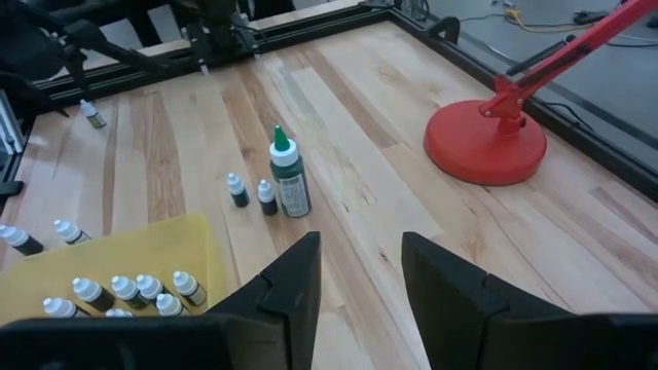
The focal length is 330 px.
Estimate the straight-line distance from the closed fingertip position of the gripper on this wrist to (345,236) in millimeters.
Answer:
264

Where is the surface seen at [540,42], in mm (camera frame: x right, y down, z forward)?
(1523, -1043, 2396)

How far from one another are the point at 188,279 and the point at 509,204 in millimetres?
351

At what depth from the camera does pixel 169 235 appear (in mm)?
326

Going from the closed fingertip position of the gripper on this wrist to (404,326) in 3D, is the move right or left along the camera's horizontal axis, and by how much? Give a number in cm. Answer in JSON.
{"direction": "right", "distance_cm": 5.7}

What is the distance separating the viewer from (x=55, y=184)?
18.50 inches

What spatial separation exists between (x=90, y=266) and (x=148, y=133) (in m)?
0.28

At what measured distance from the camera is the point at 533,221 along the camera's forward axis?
1.191 ft

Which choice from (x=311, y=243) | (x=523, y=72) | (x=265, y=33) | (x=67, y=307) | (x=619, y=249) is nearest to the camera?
(x=311, y=243)

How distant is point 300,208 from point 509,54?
252.2cm

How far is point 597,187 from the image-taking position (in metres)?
0.39

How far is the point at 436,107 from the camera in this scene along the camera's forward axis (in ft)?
1.69

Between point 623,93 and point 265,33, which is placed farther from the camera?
point 623,93

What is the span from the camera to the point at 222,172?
45.9 cm

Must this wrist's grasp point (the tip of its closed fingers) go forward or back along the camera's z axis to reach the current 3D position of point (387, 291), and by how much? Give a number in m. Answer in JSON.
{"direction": "forward", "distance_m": 0.216}

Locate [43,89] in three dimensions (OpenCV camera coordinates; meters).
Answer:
(-0.539, -0.182, 0.622)

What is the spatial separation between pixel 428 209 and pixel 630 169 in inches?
9.41

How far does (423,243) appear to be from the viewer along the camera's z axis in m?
0.10

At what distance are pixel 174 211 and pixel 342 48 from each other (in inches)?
18.03

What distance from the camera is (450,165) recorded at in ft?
1.35

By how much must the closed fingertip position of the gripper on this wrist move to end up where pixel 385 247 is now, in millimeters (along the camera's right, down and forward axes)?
(48, 47, 249)

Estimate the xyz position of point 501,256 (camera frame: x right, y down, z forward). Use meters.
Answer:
(0.174, 0.071, 0.339)

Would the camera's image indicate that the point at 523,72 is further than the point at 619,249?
Yes

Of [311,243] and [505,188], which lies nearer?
[311,243]

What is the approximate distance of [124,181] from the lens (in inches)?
18.21

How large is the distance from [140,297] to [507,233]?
37.6 centimetres

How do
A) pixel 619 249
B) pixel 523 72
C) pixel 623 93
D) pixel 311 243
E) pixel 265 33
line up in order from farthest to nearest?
1. pixel 623 93
2. pixel 265 33
3. pixel 523 72
4. pixel 619 249
5. pixel 311 243
